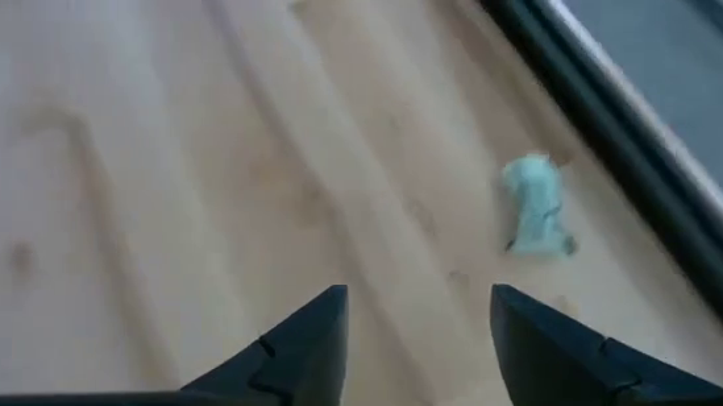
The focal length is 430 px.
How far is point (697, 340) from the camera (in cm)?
18.5
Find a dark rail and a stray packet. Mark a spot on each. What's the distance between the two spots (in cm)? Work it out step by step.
Dark rail: at (628, 120), depth: about 20.3 cm
Stray packet: at (539, 223), depth: about 19.8 cm
Difference across the image: about 6.7 cm
Depth difference = 20.3 - 19.8 = 0.5 cm
Straight-line distance = sqrt(difference across the image^2 + depth difference^2) = sqrt(6.7^2 + 0.5^2) = 6.7 cm
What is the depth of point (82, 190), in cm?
22.3
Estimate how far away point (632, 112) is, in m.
0.205
